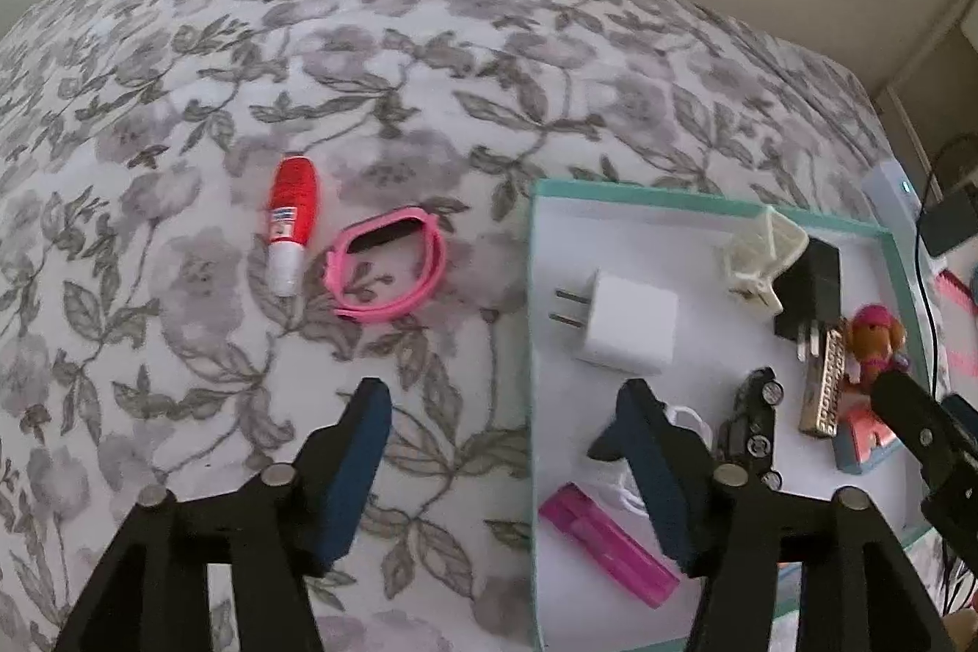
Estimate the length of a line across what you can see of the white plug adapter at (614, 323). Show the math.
Physical size: about 4.1 cm
Opposite edges: (603, 366), (626, 279)
Size in the image = sqrt((626 - 603)^2 + (366 - 279)^2) = 90 px
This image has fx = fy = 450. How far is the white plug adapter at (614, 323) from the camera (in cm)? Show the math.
Distance from the camera = focal length * physical size / size in the image = 450 * 4.1 / 90 = 20.5 cm
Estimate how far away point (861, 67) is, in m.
0.414
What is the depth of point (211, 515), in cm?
6.1
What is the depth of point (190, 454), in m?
0.167
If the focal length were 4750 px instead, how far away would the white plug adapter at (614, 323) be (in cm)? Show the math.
Distance from the camera = focal length * physical size / size in the image = 4750 * 4.1 / 90 = 216.4 cm
